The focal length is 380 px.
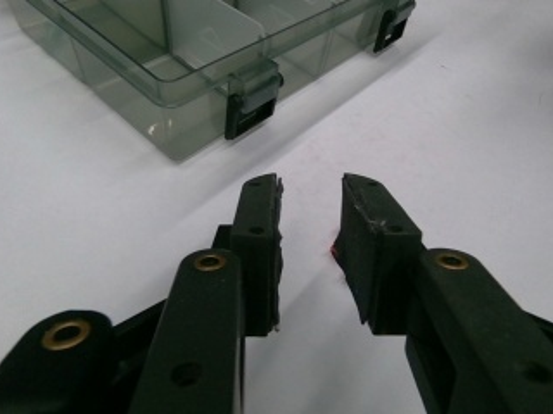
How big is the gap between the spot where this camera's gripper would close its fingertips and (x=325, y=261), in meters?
0.04

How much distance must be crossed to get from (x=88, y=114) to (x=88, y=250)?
0.07m

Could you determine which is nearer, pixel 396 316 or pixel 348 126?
pixel 396 316

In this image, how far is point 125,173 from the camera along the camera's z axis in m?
0.15

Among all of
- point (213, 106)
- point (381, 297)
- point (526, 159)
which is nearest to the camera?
point (381, 297)

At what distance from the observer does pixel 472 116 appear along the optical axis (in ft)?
0.68

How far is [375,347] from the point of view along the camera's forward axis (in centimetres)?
12.5

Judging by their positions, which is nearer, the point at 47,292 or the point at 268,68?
the point at 47,292

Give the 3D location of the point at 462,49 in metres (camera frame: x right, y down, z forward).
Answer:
(0.126, -0.107, 0.248)

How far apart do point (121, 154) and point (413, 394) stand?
14.2cm

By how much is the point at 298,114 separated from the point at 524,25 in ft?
0.75

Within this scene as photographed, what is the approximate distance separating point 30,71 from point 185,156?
0.306 ft

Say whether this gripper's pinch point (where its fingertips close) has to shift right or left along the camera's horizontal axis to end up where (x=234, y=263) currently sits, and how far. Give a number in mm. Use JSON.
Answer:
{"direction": "left", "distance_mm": 21}

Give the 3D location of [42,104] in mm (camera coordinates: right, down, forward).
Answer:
(-105, -46, 170)

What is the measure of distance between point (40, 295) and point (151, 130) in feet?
0.23

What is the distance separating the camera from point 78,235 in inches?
5.31

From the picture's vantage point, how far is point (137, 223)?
0.14 metres

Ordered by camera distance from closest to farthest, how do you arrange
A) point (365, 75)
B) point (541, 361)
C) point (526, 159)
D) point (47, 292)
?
point (541, 361)
point (47, 292)
point (526, 159)
point (365, 75)

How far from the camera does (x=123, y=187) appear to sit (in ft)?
0.49

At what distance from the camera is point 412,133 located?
7.49 inches

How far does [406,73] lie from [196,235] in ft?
0.53

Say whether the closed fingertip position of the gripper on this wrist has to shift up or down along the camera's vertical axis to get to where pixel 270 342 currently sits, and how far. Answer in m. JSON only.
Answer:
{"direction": "down", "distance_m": 0.042}

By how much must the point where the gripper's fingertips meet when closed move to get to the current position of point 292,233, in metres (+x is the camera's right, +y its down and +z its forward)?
(-0.007, 0.008, 0.035)

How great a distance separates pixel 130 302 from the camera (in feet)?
0.40

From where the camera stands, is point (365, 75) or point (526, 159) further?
point (365, 75)

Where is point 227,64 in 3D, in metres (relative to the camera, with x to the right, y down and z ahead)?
(-0.018, -0.052, 0.137)

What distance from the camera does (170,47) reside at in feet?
0.64
